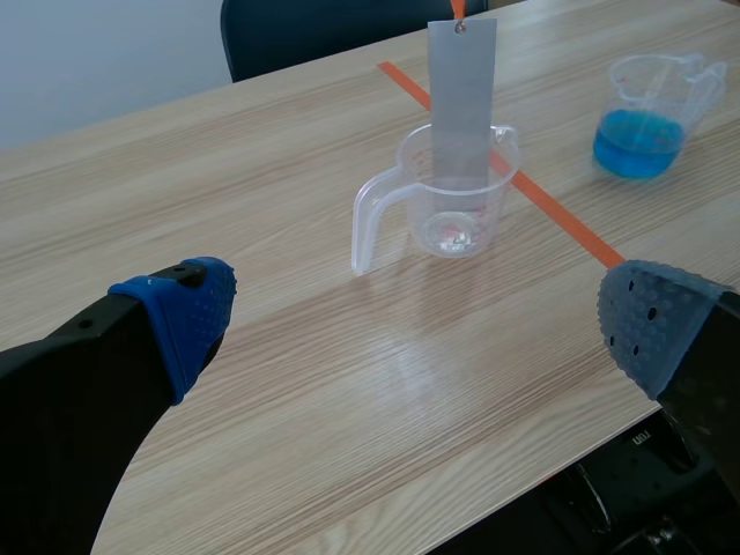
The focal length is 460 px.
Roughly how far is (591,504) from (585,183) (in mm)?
304

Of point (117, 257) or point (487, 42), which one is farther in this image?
point (117, 257)

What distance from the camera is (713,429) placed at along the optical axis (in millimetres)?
79

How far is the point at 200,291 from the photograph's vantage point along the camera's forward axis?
0.321 feet

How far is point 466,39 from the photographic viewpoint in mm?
291

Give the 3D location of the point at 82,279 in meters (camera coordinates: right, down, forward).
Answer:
(-0.261, -0.006, 0.404)

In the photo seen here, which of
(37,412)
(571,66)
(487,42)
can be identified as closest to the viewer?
(37,412)

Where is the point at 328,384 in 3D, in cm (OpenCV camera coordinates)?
(-3.2, 7.1, 32.6)

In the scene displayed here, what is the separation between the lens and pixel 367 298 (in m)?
0.373

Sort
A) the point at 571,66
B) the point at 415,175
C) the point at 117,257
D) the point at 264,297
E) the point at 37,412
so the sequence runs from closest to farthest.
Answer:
the point at 37,412, the point at 415,175, the point at 264,297, the point at 117,257, the point at 571,66

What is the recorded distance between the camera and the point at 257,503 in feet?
0.910

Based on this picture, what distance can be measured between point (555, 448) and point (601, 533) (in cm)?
5.2

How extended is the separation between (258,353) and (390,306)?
108 millimetres

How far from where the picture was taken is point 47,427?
0.207 feet

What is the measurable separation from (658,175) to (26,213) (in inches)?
25.51

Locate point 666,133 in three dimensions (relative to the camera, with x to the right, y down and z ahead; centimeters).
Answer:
(26.4, -13.7, 40.6)

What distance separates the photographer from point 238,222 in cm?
44.0

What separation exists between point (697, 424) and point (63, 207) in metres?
0.557

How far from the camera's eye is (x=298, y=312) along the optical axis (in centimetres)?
36.7

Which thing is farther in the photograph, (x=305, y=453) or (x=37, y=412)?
(x=305, y=453)

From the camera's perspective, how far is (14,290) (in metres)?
0.400

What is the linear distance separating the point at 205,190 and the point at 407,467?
349 mm

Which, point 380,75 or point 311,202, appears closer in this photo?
point 311,202
